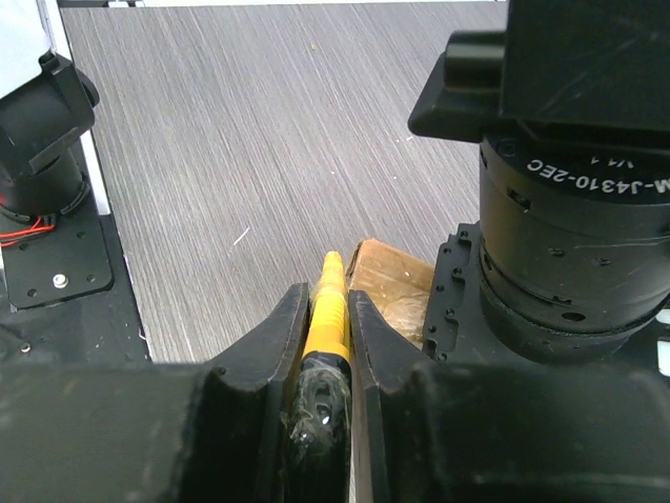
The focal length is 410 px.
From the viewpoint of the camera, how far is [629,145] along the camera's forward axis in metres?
0.073

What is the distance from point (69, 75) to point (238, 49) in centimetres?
29.1

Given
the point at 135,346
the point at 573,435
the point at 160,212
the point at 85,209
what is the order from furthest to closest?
the point at 160,212, the point at 85,209, the point at 135,346, the point at 573,435

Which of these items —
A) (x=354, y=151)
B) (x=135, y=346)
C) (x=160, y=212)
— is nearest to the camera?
(x=135, y=346)

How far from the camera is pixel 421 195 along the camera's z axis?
463mm

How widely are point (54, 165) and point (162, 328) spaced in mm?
144

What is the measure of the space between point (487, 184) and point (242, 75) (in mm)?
441

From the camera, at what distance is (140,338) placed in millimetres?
323

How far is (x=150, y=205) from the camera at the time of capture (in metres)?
0.373

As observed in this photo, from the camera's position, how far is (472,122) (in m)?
0.086

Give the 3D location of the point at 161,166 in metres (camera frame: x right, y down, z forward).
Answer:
(-0.166, -0.081, 0.392)

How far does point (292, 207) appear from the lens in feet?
1.350

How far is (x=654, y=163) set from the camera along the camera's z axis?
7.4 cm

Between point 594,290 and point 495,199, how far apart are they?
34 millimetres

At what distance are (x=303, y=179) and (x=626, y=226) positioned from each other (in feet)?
1.214

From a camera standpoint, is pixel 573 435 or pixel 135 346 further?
pixel 135 346

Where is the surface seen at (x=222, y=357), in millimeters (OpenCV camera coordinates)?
(-23, 22, 84)

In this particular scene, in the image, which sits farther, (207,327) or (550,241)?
(207,327)

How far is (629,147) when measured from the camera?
0.239 ft

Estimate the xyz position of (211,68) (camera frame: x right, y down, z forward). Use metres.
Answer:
(-0.139, -0.206, 0.461)

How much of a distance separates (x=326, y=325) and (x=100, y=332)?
0.279 meters

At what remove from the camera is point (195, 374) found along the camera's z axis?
1.41 inches

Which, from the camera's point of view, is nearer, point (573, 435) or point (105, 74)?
point (573, 435)
